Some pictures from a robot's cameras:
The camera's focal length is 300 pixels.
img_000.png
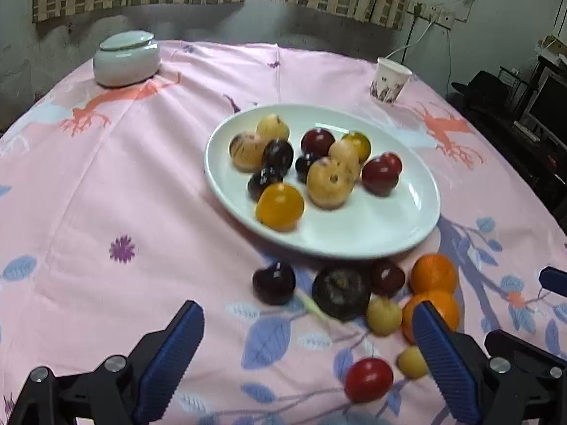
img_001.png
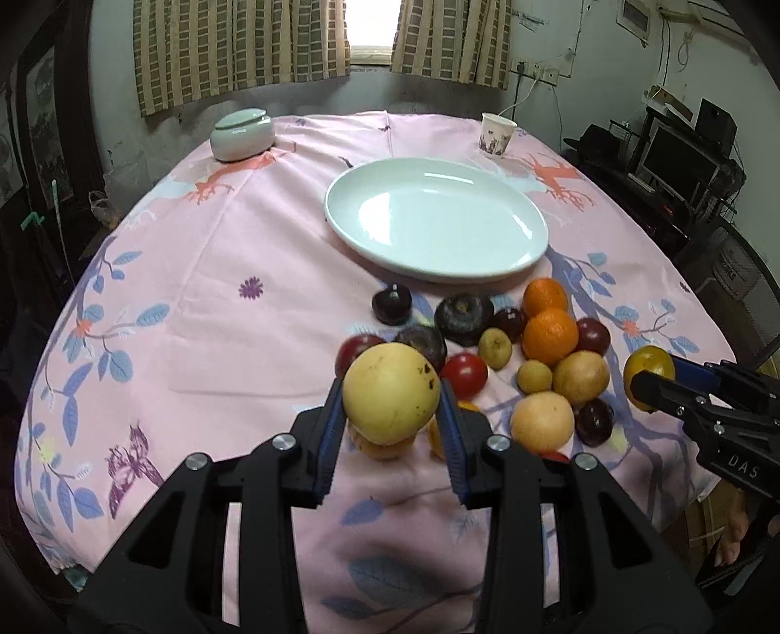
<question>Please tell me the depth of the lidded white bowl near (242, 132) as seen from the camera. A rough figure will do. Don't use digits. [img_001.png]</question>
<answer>Forty-four centimetres</answer>
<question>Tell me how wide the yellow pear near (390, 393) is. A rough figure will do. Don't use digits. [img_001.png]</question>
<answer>Four centimetres</answer>
